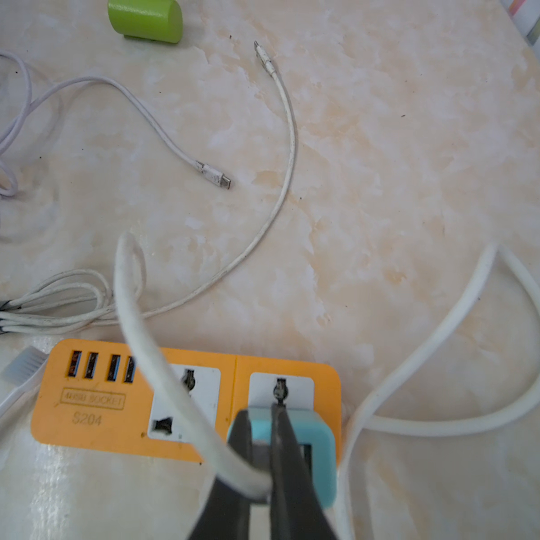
(1) Based on the image, should the gripper go left or right to retreat from the orange power strip?
Solution: right
(2) Against the green cylinder, is the orange power strip farther from or nearer to the camera? Reply farther or closer.
Solution: closer
(3) right or left: which way should the green cylinder be moved, in this photo, to come into line with the gripper?
Solution: right
(4) Say whether the green cylinder appears up or down from the orange power strip in the image.
Solution: up
